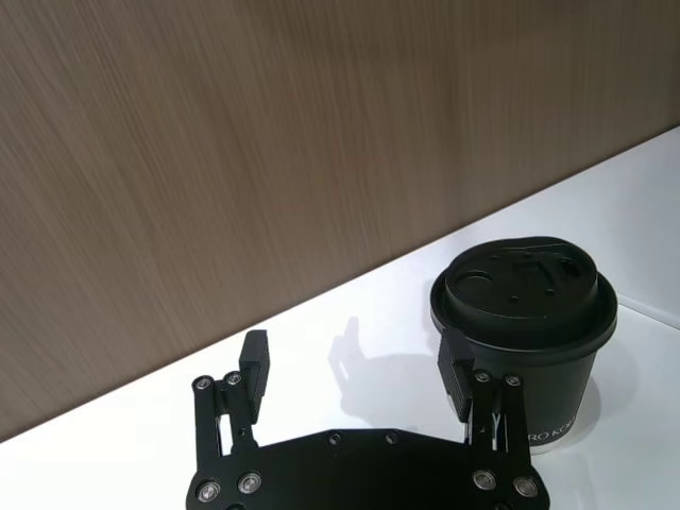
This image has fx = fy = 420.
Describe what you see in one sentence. My open black gripper is in front of a black takeaway cup with a lid, standing on a white surface beside a wood-grain panel.
Find the distance between the surface at (353, 200) and the camera. (Unit: cm) A rough figure will do. 38
Find the depth of the surface at (655, 94). (Unit: cm) A rough figure will do. 51
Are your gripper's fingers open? Yes, the two fingers are spread apart.
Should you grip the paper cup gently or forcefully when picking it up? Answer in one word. Gently
Which is closer: the cup at (526, 320), the surface at (353, 338)? cup at (526, 320)
